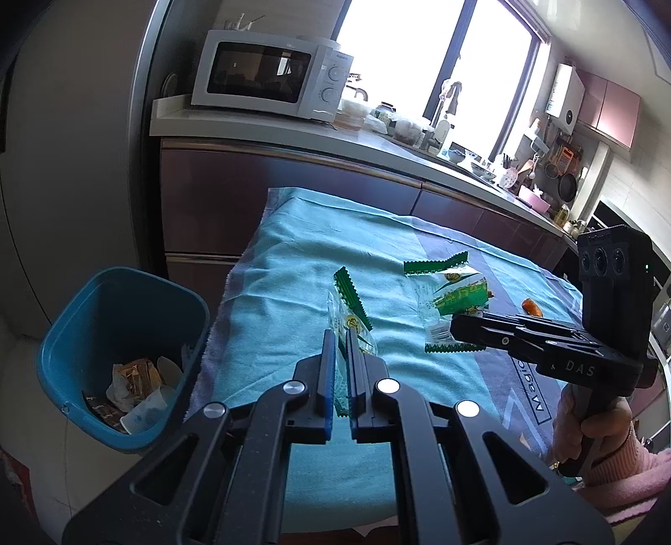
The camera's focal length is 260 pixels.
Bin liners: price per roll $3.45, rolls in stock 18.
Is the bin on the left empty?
No, there is trash in it.

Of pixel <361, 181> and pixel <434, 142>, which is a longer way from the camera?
pixel <434, 142>

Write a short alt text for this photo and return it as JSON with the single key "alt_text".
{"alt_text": "Gripper jaws reaching toward empty wrappers on a cloth-covered table in a kitchen, with a bin nearby"}

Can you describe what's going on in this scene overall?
In a kitchen, a person's hand holds a black gripper device over a table covered with a blue cloth, where clear and green wrappers lie. A second set of black jaws reaches in from the bottom of the view. A blue bin with some trash stands to the left, and a counter with a microwave runs along the back under a bright window.

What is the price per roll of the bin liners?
The bin liners cost $3.45 per roll.

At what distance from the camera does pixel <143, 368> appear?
253 millimeters

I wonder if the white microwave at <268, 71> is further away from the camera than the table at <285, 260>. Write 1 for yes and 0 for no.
1

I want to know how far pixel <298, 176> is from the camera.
594 millimeters

